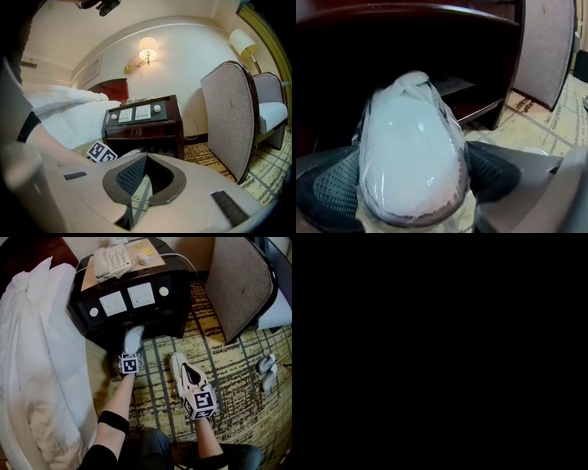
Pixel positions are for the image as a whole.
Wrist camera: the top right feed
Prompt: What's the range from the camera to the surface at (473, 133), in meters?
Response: 0.369 m or so.

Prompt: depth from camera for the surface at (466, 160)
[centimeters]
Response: The surface at (466, 160) sits about 9.0 cm away.

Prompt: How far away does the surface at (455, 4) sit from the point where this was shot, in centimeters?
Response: 9.6 cm.

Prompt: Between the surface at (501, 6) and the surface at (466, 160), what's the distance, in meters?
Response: Just about 0.238 m.

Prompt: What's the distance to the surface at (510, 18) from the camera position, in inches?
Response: Approximately 6.6 in.

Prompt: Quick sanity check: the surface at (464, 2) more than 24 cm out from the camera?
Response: no

